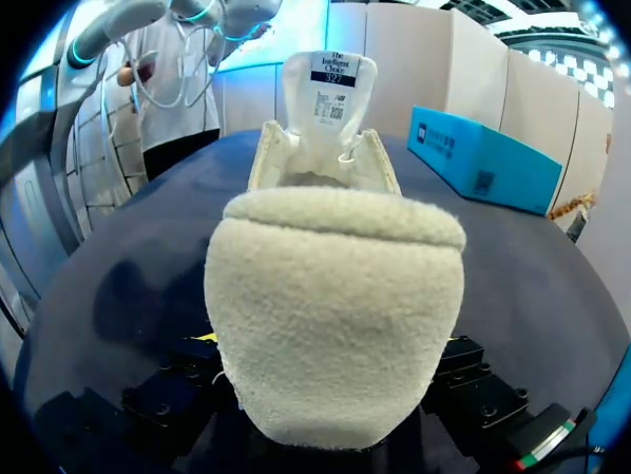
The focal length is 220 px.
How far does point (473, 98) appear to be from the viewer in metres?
1.14

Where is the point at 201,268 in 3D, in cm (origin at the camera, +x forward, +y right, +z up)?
(18.6, -10.7, -2.8)

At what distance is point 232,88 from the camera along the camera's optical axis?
1432mm

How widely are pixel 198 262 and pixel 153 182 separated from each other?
34.6 cm

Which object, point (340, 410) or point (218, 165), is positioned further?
point (218, 165)

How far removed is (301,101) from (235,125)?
1877 millimetres

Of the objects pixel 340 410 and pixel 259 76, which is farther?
pixel 259 76

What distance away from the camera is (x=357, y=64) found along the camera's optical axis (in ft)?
0.38

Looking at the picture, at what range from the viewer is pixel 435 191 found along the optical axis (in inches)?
13.68

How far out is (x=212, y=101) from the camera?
0.89 meters

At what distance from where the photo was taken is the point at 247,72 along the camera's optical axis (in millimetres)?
1373

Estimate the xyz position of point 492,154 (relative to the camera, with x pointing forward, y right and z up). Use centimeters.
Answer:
(27.6, 30.4, 14.8)

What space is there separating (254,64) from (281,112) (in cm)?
49.2

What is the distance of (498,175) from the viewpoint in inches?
11.63

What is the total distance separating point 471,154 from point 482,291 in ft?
0.87

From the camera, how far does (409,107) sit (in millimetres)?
1377

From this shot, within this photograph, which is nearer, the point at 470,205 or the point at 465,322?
the point at 465,322
